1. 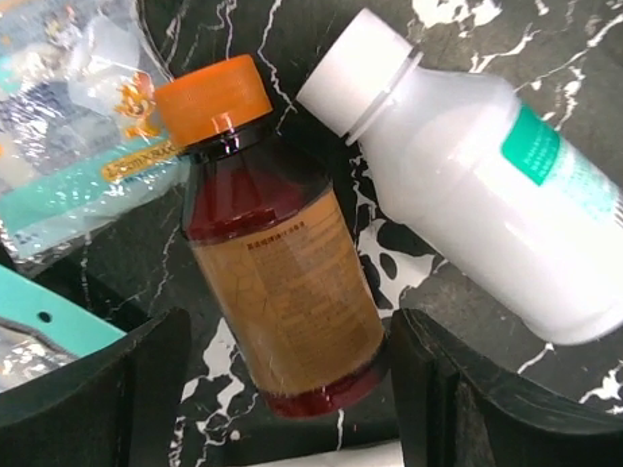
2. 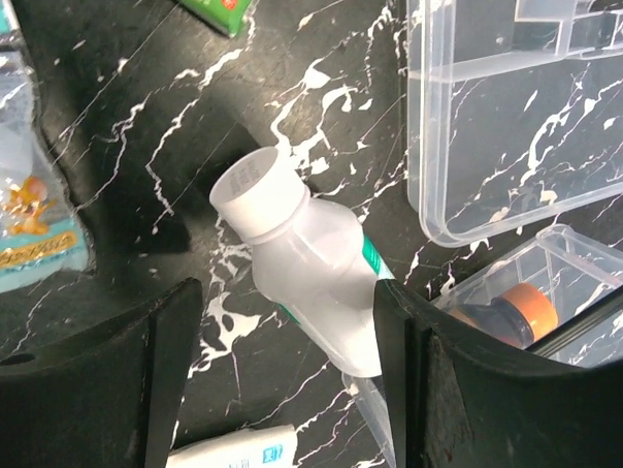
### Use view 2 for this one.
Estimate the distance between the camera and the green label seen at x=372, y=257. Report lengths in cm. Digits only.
15.2

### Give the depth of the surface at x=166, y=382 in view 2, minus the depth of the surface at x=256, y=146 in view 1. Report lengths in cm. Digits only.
-3.0

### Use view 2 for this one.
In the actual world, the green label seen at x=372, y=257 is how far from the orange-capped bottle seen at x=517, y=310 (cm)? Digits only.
10.2

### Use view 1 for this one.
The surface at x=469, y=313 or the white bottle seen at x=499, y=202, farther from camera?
surface at x=469, y=313

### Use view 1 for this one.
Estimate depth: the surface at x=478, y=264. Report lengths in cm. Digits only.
13.6

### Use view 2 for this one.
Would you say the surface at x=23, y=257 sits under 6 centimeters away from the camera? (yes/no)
No

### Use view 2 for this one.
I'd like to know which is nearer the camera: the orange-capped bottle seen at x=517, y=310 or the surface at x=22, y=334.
surface at x=22, y=334

